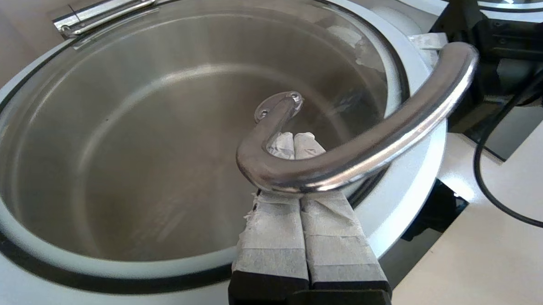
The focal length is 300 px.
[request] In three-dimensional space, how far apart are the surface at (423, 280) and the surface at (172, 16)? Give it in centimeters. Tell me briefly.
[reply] The distance is about 40.6cm.
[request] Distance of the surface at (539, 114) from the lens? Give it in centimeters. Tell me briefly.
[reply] Close to 42.0cm.
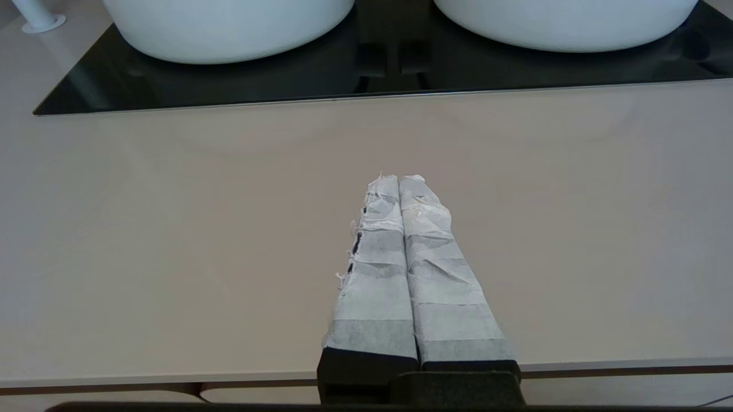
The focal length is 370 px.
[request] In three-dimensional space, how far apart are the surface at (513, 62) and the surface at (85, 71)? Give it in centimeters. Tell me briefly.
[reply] The distance is about 50.7cm.
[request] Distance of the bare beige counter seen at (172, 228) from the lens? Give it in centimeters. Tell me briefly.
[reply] Close to 28.8cm.
